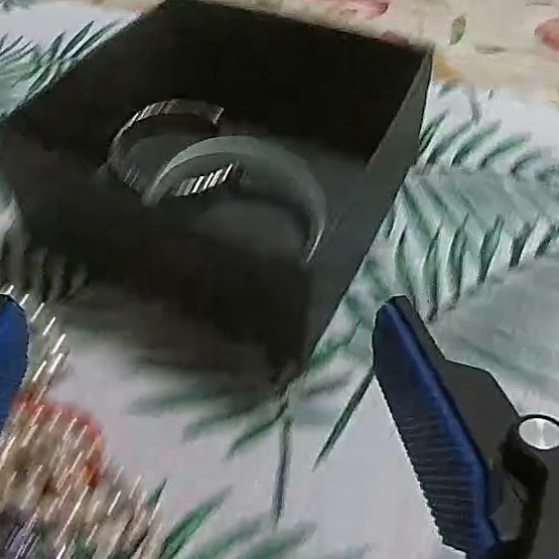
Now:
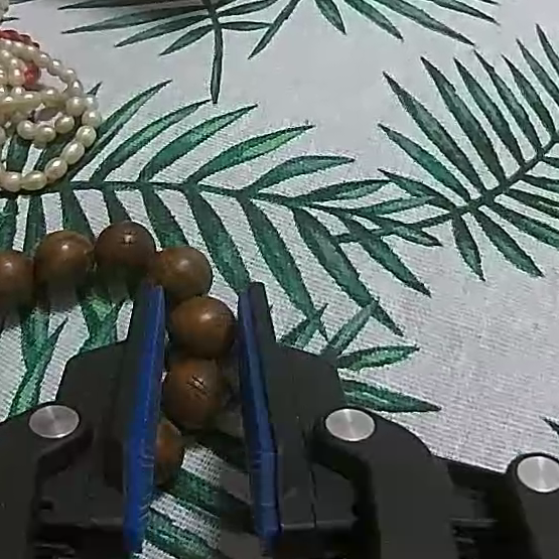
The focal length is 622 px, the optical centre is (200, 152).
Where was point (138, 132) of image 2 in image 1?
[201, 550]
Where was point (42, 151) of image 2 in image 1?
out of view
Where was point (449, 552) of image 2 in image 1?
on the gripper
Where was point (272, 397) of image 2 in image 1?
on the gripper
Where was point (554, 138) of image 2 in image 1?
out of view
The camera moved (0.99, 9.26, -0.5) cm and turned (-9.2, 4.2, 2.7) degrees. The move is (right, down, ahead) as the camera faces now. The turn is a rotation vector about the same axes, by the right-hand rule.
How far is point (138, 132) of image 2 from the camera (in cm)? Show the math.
Match in image 1: (201, 550)
Lens distortion: too large to triangulate
Depth ≈ 16.9 cm
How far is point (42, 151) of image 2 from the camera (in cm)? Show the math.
Match in image 1: out of view, so can't triangulate
Depth ≈ 16.6 cm
